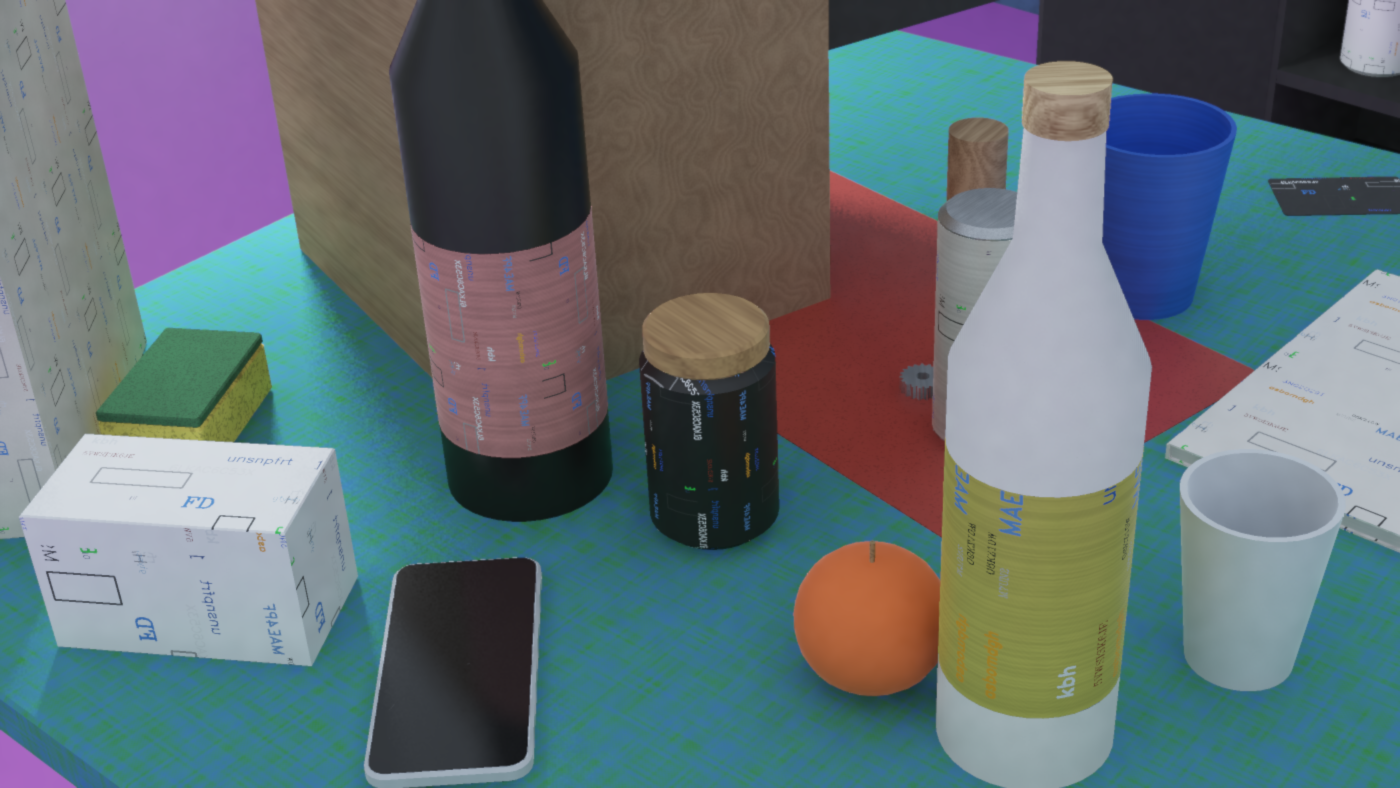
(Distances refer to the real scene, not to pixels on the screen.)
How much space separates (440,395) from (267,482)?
113 millimetres

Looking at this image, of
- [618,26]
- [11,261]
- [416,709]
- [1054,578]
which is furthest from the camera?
[618,26]

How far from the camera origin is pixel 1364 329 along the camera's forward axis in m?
1.04

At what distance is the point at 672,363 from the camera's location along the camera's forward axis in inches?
33.62

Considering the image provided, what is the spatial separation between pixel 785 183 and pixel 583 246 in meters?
0.21

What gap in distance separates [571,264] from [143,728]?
0.29 meters

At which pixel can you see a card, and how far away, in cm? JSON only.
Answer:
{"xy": [1337, 195], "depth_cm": 120.4}

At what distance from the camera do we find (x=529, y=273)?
0.86 metres

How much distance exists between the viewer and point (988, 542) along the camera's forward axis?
2.309ft

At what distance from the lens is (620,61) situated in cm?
95.9

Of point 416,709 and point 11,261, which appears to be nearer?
point 416,709

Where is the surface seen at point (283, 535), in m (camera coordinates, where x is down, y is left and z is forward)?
(0.062, 0.184, 0.808)

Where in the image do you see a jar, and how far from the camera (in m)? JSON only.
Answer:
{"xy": [710, 420], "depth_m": 0.863}

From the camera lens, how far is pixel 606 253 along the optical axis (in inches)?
39.75

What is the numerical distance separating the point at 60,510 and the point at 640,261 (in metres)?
0.35

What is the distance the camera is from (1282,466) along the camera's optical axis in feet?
2.63

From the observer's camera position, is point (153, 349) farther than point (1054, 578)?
Yes

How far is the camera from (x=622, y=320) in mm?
1037

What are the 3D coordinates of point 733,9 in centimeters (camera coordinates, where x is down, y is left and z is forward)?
(-20.7, -1.8, 98.5)
